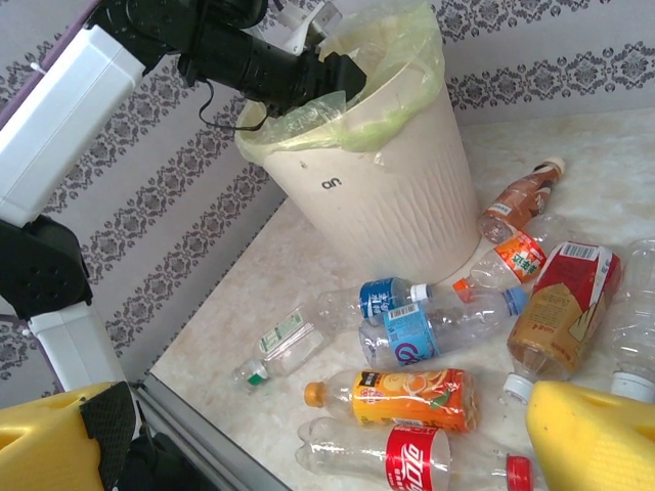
- How much more forward travel do the fingers need to be level with the bin at (379, 204)?
Options: 22.5 centimetres | 37.1 centimetres | 100.6 centimetres | 61.1 centimetres
- 37.1 centimetres
- How far is the bin at (379, 204) displaced sideways from the gripper fingers?
Options: right 6.0 centimetres | left 6.0 centimetres
- right 6.0 centimetres
